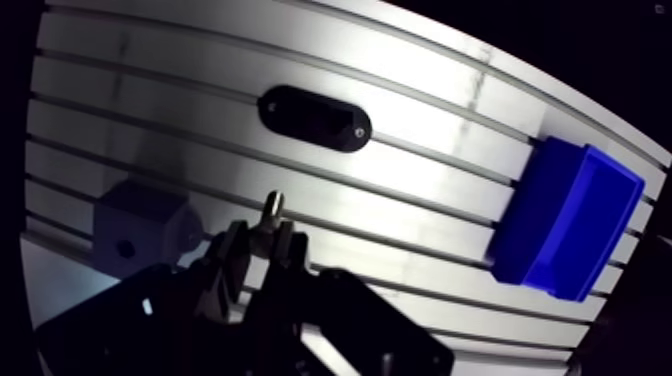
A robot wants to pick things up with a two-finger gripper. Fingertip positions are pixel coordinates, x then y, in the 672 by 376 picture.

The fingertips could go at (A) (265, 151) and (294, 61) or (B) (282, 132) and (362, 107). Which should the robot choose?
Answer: A

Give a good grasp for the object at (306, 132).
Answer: [[301, 147], [324, 86]]

